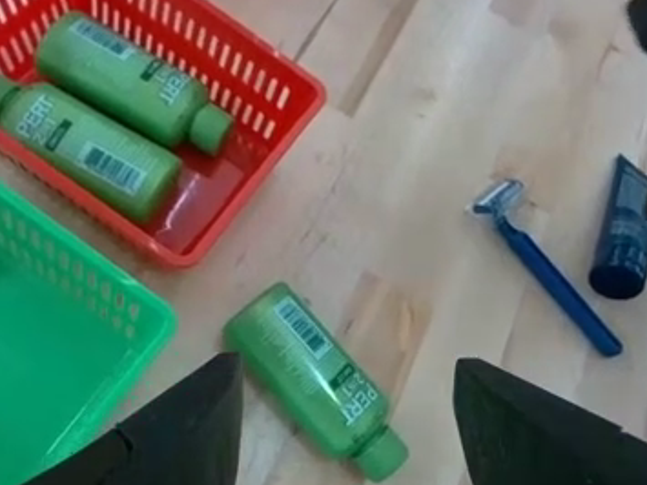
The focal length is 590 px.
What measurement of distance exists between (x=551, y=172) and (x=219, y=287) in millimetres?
221

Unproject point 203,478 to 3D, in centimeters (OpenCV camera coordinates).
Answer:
(-1.6, 3.1, 7.5)

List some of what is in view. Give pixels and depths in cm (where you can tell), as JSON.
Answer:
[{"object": "wooden desk", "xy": [410, 227], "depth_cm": 32.4}, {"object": "red mesh basket", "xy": [186, 217]}]

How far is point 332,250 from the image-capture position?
303 mm

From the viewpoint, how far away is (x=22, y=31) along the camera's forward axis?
11.02 inches

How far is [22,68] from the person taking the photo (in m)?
0.288

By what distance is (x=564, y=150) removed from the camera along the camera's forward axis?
0.383 meters

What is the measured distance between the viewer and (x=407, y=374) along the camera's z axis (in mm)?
290

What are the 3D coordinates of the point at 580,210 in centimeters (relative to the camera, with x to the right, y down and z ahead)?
(15.6, -1.9, 36.7)

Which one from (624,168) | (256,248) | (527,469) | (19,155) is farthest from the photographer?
(624,168)

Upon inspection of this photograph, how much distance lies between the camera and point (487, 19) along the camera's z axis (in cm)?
40.8

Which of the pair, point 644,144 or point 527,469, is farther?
point 644,144

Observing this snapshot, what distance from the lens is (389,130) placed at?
345 millimetres

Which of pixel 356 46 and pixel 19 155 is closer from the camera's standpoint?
pixel 19 155

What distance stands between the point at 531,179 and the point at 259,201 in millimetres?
171

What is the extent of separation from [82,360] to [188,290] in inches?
2.19

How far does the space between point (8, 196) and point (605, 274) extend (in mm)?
300

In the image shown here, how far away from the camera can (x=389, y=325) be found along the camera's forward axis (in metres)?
0.297
